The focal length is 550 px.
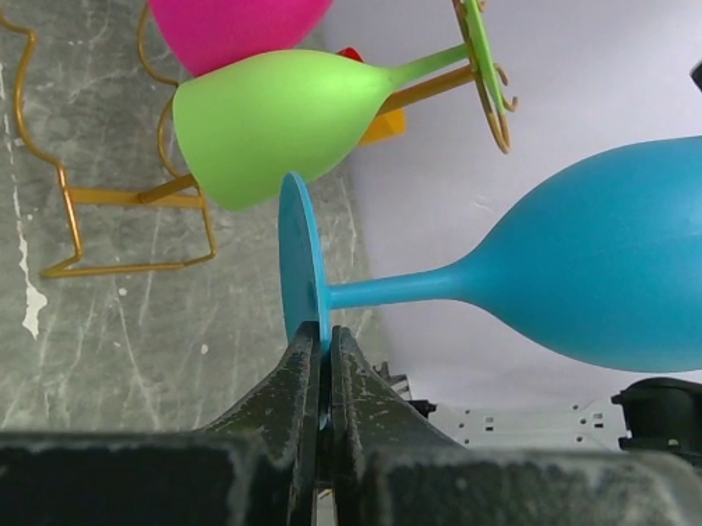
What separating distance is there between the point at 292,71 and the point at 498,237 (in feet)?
0.526

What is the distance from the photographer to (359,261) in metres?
0.891

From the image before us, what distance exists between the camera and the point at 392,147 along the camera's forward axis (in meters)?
0.948

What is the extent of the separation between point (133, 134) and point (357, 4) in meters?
0.630

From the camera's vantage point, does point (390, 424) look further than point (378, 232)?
No

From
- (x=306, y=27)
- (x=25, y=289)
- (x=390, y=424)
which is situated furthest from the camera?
(x=25, y=289)

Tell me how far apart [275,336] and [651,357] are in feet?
1.662

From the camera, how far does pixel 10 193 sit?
1.288 feet

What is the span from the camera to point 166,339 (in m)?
0.493

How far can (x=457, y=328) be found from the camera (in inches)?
35.55

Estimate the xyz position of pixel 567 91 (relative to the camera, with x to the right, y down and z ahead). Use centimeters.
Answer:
(32.3, -25.7, 82.3)

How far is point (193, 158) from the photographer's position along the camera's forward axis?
29.9 cm

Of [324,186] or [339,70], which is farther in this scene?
[324,186]

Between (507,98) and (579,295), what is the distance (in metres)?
0.766

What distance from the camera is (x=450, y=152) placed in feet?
2.961

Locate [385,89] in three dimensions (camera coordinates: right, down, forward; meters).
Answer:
(0.019, -0.093, 0.296)

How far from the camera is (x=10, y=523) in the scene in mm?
29
